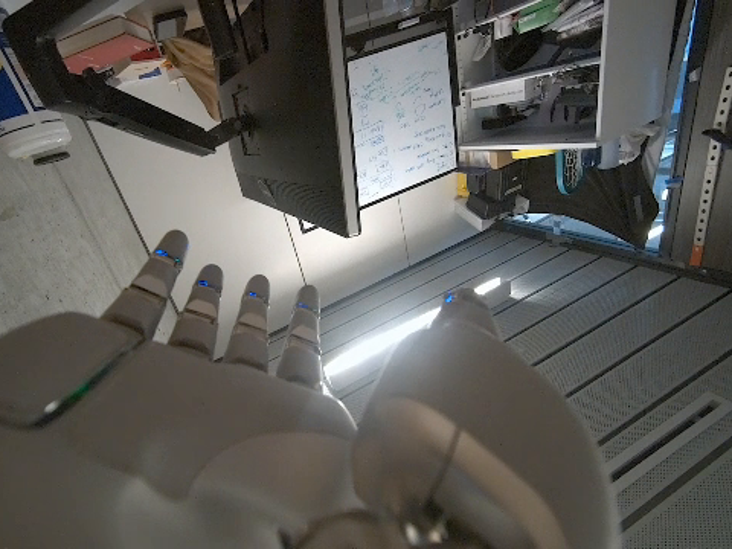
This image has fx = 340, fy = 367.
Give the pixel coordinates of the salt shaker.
no salt shaker visible
